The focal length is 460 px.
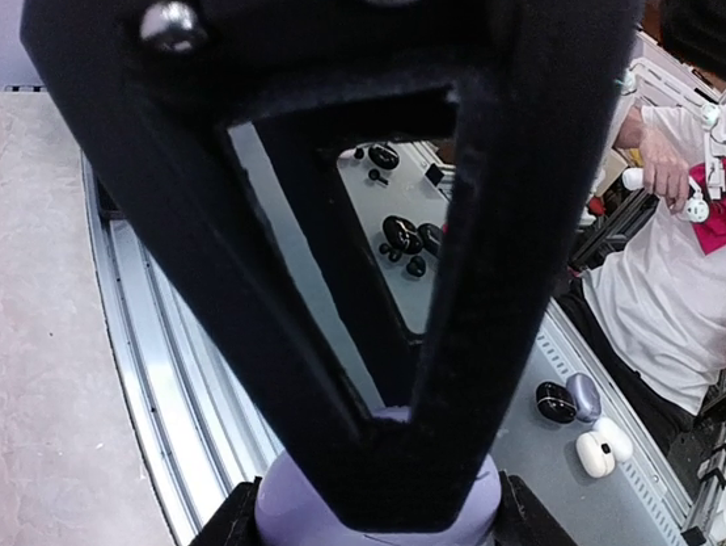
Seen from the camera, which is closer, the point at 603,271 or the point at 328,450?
the point at 328,450

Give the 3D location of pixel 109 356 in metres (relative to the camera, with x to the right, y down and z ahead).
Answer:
(-0.179, 0.058, 0.290)

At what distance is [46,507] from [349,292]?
9.74 inches

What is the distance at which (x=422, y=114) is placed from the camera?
0.295ft

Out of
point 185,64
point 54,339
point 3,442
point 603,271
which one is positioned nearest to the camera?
point 185,64

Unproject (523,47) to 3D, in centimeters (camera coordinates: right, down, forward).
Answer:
(1.4, -2.0, 3.7)

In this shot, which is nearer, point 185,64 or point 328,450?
point 185,64

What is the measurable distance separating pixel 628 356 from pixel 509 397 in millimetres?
860

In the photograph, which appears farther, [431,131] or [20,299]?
[20,299]

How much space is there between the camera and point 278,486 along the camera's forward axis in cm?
7.8

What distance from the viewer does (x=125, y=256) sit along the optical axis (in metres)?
0.352

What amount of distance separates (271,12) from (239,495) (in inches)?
3.51

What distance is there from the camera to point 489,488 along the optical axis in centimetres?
8.2

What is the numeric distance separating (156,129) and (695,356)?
91.2cm

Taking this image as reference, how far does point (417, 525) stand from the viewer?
0.069 m

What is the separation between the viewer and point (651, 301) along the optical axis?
734 millimetres

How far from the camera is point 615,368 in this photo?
2.406 feet

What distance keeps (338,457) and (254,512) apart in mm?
39

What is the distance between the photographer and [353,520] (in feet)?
0.227

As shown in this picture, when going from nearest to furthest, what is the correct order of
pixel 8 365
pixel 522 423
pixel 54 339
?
pixel 8 365 < pixel 54 339 < pixel 522 423

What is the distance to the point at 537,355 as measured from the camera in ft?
1.782

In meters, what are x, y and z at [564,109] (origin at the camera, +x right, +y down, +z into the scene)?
(0.019, -0.015, 0.039)

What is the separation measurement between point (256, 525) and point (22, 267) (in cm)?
32.6
